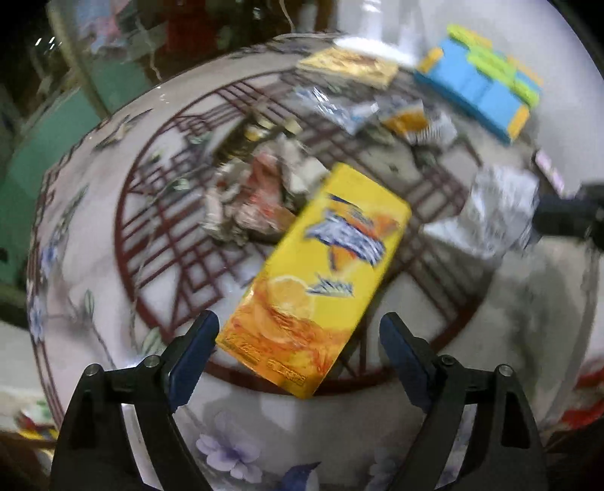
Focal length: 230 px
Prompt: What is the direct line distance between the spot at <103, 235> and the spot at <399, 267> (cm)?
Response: roughly 29.3 centimetres

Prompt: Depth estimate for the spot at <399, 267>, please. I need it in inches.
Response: Maybe 6.4 inches.

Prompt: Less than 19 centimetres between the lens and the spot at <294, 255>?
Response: yes

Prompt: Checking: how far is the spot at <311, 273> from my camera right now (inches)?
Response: Roughly 4.6 inches from the viewpoint.

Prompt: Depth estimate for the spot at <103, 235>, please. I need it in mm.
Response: Around 188 millimetres.

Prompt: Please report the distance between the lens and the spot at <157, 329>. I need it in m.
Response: It's about 0.149 metres away.

